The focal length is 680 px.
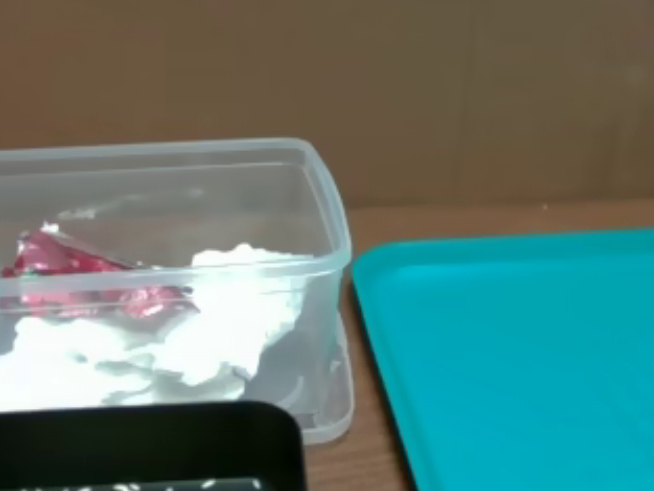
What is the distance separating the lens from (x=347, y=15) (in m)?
0.56

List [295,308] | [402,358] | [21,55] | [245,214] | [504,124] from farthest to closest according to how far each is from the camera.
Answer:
[504,124] → [21,55] → [245,214] → [402,358] → [295,308]

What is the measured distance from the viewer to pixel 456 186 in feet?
2.08

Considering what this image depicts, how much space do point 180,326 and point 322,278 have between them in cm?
7.0

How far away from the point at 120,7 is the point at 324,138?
0.20 m

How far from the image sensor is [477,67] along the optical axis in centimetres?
58.8

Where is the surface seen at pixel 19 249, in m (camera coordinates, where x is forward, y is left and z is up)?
(0.434, 0.200, -0.003)

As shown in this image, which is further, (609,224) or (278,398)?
(609,224)

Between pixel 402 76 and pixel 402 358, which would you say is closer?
pixel 402 358

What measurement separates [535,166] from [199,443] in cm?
44.1

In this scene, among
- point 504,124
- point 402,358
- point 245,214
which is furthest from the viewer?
point 504,124

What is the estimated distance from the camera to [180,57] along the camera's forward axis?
56.0 centimetres

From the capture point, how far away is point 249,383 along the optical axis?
0.34 metres

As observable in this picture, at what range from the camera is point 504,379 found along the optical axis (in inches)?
15.47

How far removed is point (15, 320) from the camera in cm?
29.8

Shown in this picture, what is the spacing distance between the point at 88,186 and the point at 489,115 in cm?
34.8

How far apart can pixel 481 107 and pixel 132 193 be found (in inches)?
12.39

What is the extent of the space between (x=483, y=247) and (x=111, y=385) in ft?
1.01

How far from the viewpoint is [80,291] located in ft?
0.96

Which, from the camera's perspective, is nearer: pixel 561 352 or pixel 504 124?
pixel 561 352

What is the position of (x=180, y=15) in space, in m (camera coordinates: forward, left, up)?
(0.546, 0.116, 0.181)

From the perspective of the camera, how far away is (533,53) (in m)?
0.59

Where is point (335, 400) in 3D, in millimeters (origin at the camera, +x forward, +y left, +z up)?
(368, -4, -85)
